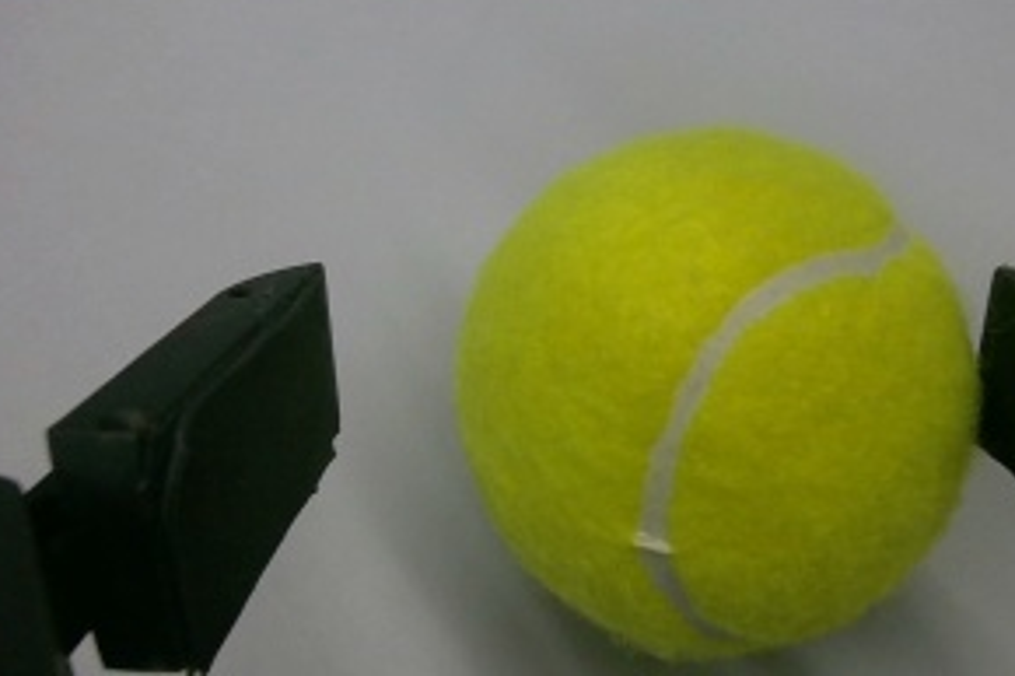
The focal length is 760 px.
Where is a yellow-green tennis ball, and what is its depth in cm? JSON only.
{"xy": [719, 380], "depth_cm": 7.3}
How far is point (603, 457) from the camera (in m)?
0.076
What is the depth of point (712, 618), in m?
0.079
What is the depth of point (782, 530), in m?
0.074
